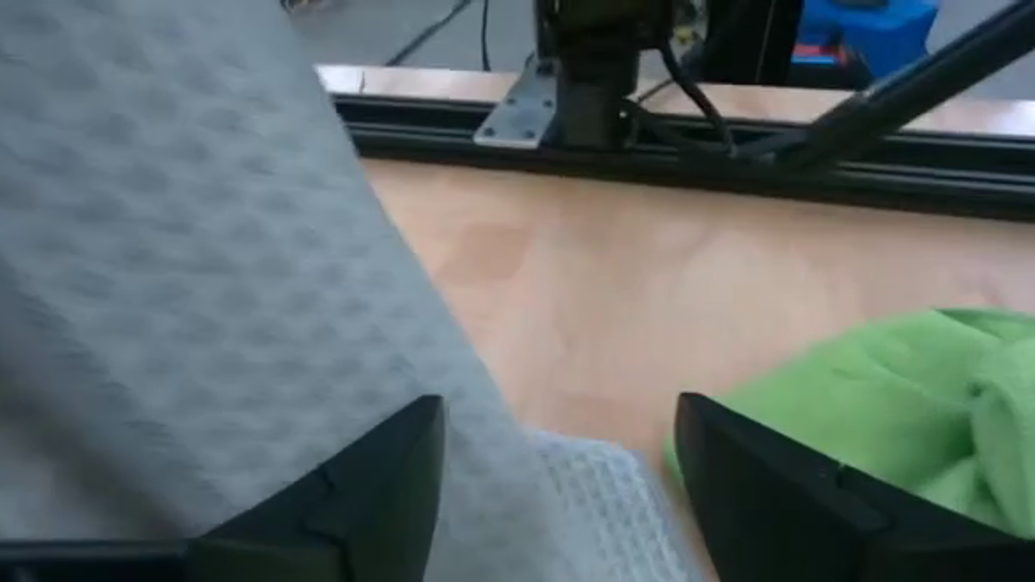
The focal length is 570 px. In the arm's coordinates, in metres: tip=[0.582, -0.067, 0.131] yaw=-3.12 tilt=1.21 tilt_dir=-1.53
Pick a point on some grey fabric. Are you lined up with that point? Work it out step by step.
Grey fabric: at (151, 282)
Going straight down, the gripper lands: below the image
Gap right in the image ≈ -0.065 m
Gap up in the image ≈ 0.000 m
Image right, in the arm's axes = (cos(yaw), sin(yaw)) = (cos(-3.12), sin(-3.12)) = (-1.000, -0.022)
Image up, in the arm's axes = (-sin(yaw), cos(yaw)) = (0.022, -1.000)
Move = gap right · image right + gap up · image up = -0.065 · (-1.000, -0.022) + 0.000 · (0.022, -1.000) = (0.065, 0.001) m
Target = tip + move = (0.582, -0.067) + (0.065, 0.001) = (0.647, -0.066) m
Length of the move = √(0.065² + 0.001²) = 0.065 m
Lined up (within 0.02 m)? 0.065 ≥ 0.02, so no
